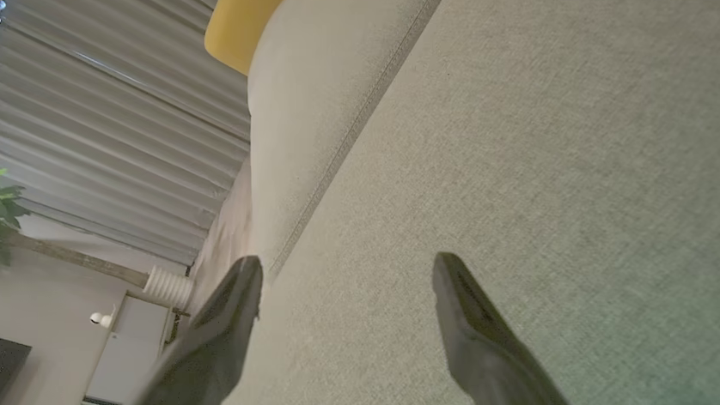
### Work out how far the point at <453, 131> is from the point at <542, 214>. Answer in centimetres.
approx. 9.2 cm

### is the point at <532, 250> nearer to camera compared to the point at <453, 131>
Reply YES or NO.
YES

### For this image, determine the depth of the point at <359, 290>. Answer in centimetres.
approx. 25.6 cm

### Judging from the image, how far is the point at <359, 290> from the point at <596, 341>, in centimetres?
approx. 14.5 cm

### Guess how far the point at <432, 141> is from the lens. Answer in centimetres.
approx. 26.3 cm

